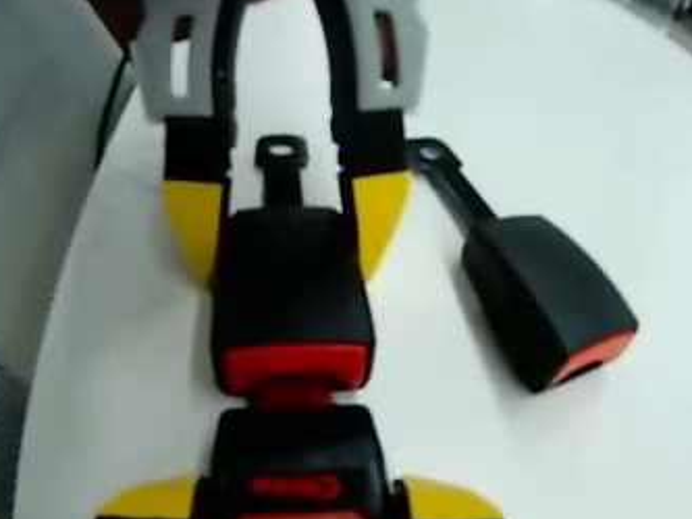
true distance the spot at pixel [533, 1] to the spot at pixel [474, 461] - 0.804 m.
viewer distance to the spot at pixel [464, 416] - 0.146 m.
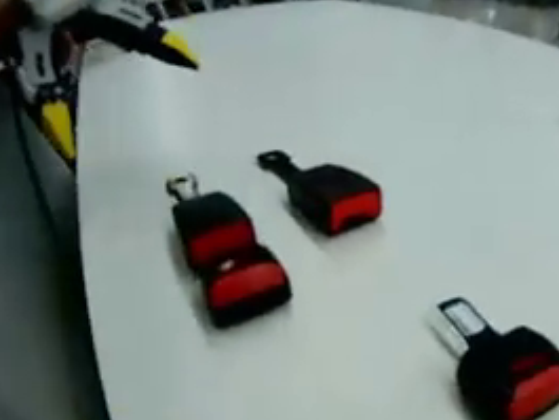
true distance the spot at pixel [300, 176] to the spot at pixel [309, 119] - 0.197 m.
viewer distance to the spot at pixel [207, 72] - 0.787 m.
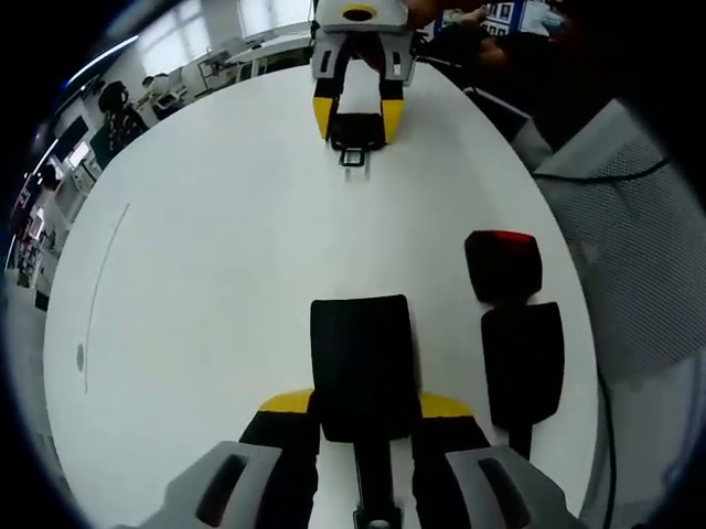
true distance the spot at pixel [333, 363] to the spot at pixel [531, 233] - 0.190 m.
viewer distance to the spot at pixel [366, 152] - 0.197 m.
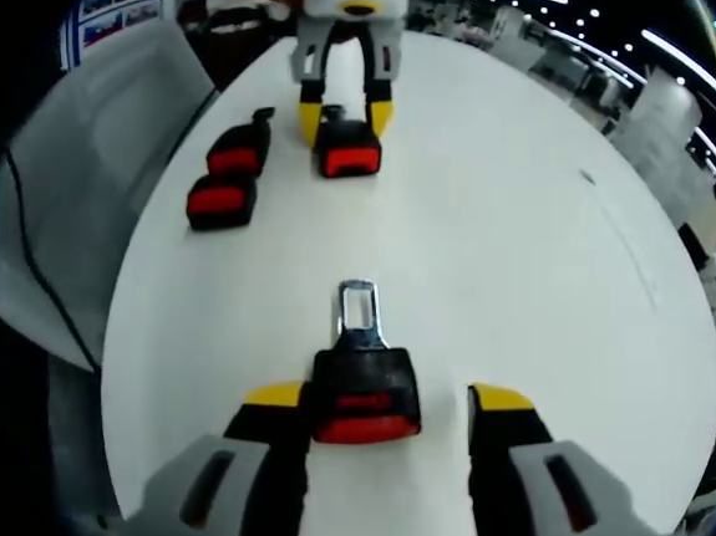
true distance the spot at pixel [423, 128] to the spot at pixel [457, 159] - 0.068 m.
viewer distance to the spot at pixel [572, 236] - 0.213 m.
